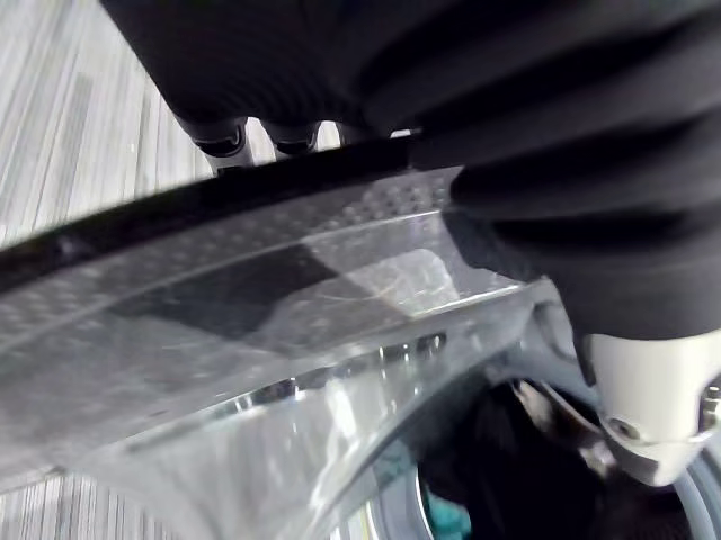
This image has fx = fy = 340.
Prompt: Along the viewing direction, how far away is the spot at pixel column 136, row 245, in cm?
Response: 6.6

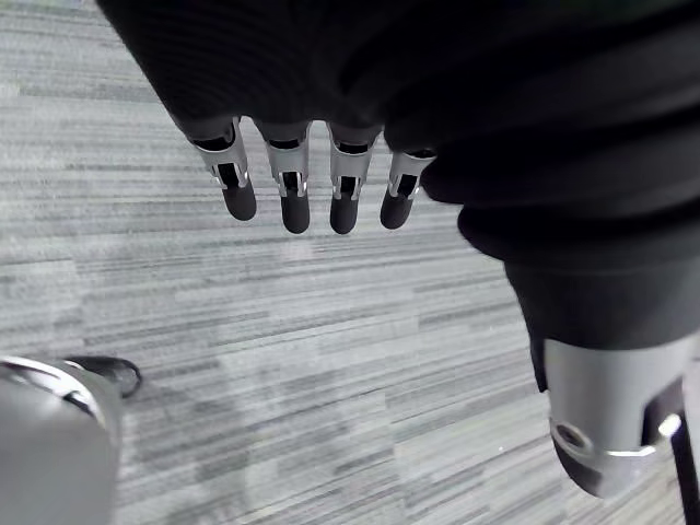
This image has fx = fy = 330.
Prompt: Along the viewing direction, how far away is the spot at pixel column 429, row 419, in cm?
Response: 67.6

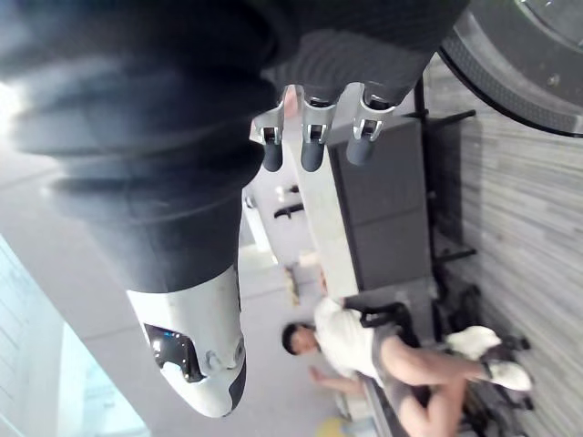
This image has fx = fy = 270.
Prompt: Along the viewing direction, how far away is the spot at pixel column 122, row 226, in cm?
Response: 5.2

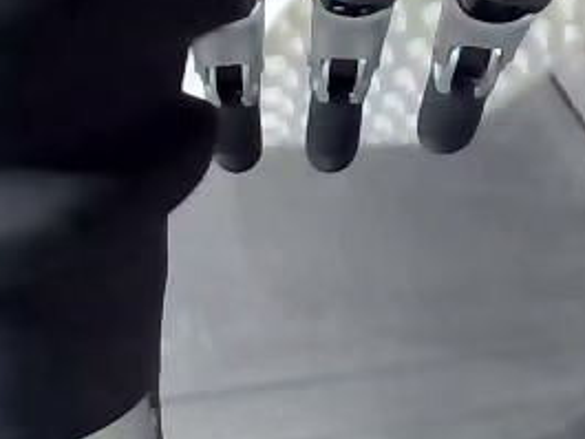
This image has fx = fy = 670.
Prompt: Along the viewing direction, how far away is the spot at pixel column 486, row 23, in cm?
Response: 13.3

